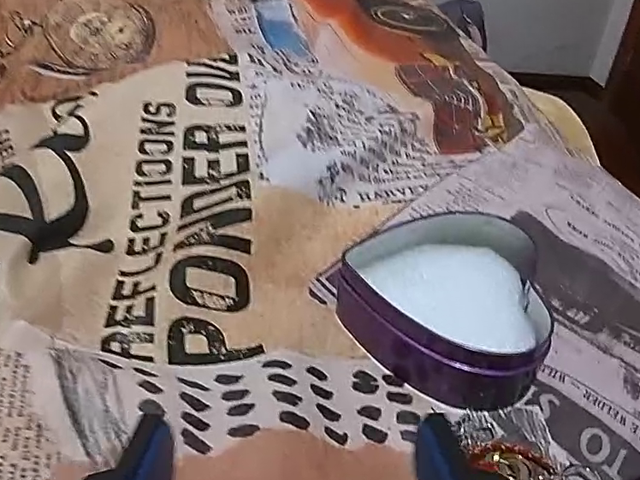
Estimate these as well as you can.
Measured across, the purple heart-shaped tin located at [429, 358] comes to 8.8 centimetres.
Comparing the newspaper-print cover located at [166, 220] and the jewelry located at [536, 470], the smaller distance from the camera belongs to the jewelry.
